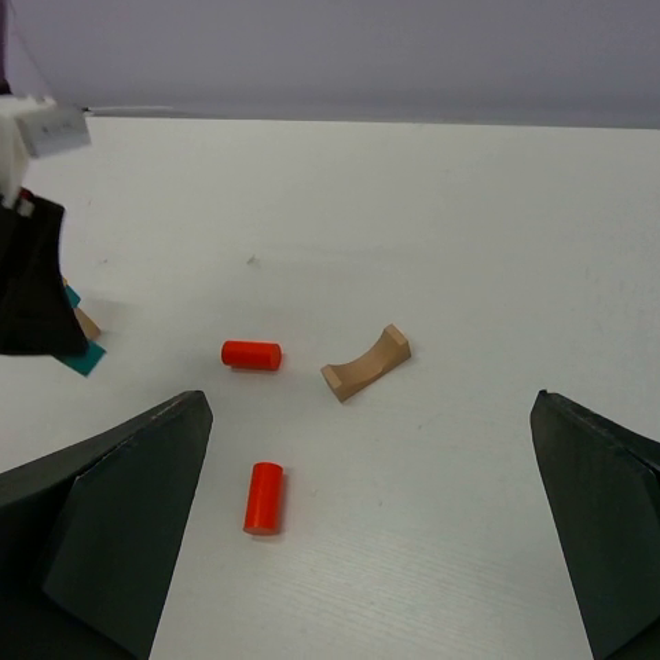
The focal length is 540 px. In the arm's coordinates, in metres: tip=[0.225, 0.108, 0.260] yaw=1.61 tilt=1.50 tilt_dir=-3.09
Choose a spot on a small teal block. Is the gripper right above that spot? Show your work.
Small teal block: at (79, 363)
Where the gripper would land: (444, 594)
Gap right in the image: about -0.250 m
Gap up in the image: about 0.145 m
Image right, in the arm's axes = (cos(yaw), sin(yaw)) = (cos(1.61), sin(1.61)) = (-0.039, 0.999)
Image up, in the arm's axes = (-sin(yaw), cos(yaw)) = (-0.999, -0.039)
Move = gap right * image right + gap up * image up = -0.250 * (-0.039, 0.999) + 0.145 * (-0.999, -0.039) = (-0.135, -0.255) m
New position = tip + move = (0.225, 0.108) + (-0.135, -0.255) = (0.090, -0.147) m
Length of the move = sqrt((-0.135)^2 + (-0.255)^2) = 0.289 m
Lined up (within 0.02 m)? 0.289 >= 0.02, so no
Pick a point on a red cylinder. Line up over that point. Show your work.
Red cylinder: at (266, 487)
Where the gripper would land: (444, 594)
Gap right in the image: about -0.124 m
Gap up in the image: about 0.073 m
Image right, in the arm's axes = (cos(yaw), sin(yaw)) = (cos(1.61), sin(1.61)) = (-0.039, 0.999)
Image up, in the arm's axes = (-sin(yaw), cos(yaw)) = (-0.999, -0.039)
Move = gap right * image right + gap up * image up = -0.124 * (-0.039, 0.999) + 0.073 * (-0.999, -0.039) = (-0.068, -0.127) m
New position = tip + move = (0.225, 0.108) + (-0.068, -0.127) = (0.157, -0.019) m
Length of the move = sqrt((-0.068)^2 + (-0.127)^2) = 0.144 m
Lined up before the move (within 0.02 m)? 0.144 >= 0.02, so no
